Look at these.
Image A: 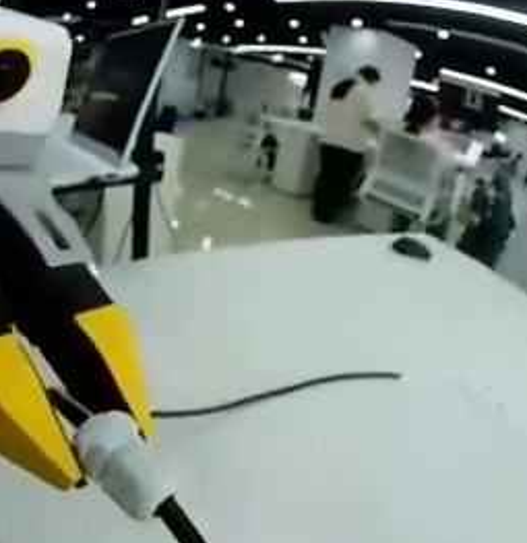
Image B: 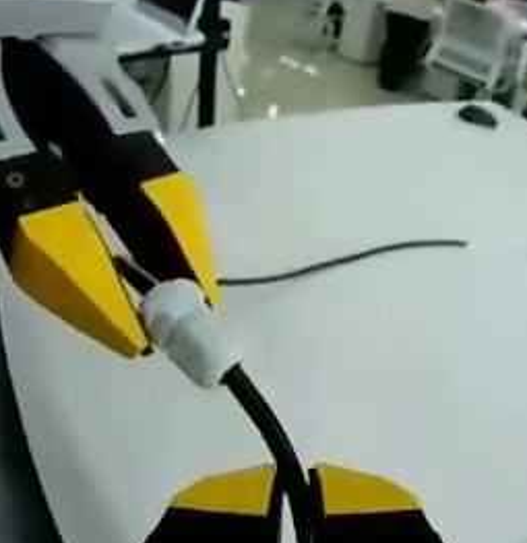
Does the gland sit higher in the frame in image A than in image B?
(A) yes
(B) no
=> B
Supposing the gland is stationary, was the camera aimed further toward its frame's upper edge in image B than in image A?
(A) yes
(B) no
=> B
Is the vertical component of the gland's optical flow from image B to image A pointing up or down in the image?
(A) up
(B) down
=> B
